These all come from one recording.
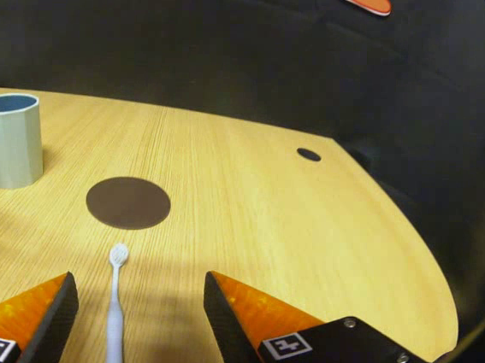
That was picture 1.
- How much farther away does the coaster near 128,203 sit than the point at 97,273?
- 7.3 centimetres
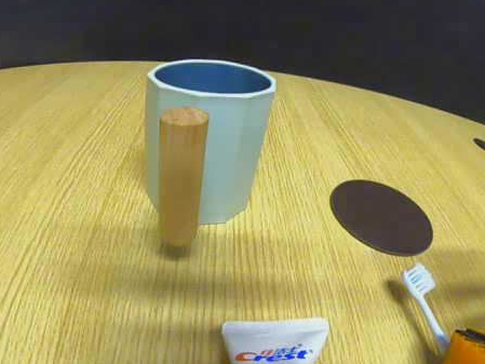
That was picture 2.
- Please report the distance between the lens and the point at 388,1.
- 40.7 centimetres
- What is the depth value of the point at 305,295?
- 19.3 centimetres
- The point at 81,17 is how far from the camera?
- 44.1 centimetres
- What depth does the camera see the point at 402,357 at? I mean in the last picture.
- 16.1 centimetres
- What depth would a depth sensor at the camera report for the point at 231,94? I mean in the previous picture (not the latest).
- 52.6 centimetres
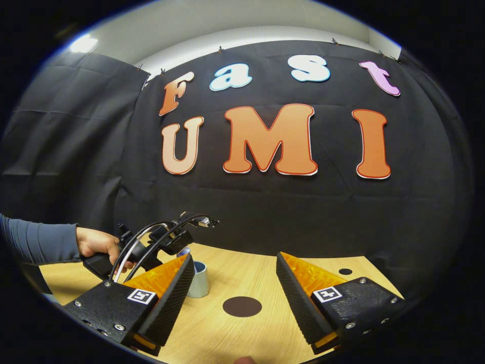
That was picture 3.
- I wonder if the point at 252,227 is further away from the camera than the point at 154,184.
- No
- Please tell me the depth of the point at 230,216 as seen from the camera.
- 60.8 centimetres
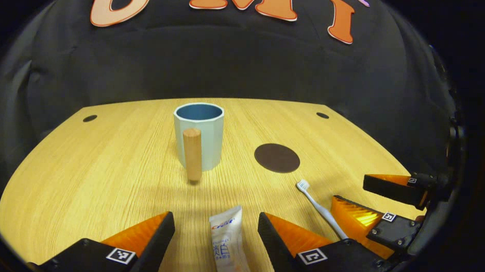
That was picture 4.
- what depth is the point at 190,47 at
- 42.7 centimetres
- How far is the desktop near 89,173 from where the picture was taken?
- 19.7 centimetres
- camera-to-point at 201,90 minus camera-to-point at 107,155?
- 28.9 centimetres
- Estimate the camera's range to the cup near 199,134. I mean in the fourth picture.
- 19.2 centimetres
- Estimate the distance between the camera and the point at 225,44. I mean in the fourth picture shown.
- 44.1 centimetres
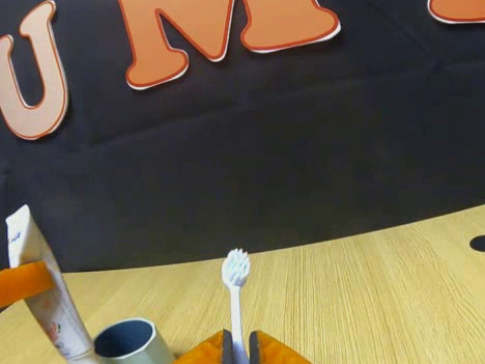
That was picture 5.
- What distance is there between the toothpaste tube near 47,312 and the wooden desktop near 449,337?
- 35.6 centimetres
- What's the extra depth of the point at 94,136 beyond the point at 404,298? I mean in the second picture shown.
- 10.6 centimetres
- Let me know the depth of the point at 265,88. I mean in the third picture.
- 57.0 centimetres
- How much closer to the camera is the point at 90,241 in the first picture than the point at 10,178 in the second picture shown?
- 5.5 centimetres
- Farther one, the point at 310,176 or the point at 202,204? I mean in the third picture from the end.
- The point at 202,204
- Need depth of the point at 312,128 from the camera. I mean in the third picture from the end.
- 50.5 centimetres
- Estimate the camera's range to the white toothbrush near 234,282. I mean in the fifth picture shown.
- 16.7 centimetres
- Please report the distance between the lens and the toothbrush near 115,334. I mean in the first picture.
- 13.1 centimetres
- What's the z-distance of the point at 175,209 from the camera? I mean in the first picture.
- 25.9 centimetres
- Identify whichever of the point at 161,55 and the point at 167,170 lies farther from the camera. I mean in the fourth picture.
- The point at 161,55
